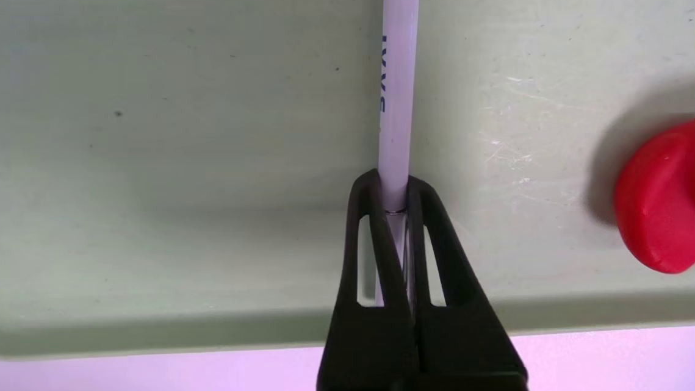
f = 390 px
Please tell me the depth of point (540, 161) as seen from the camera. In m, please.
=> 0.128
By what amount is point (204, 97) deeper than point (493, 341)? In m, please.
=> 0.032
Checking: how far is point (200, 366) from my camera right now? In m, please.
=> 0.166
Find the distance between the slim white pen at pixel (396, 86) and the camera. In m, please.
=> 0.112
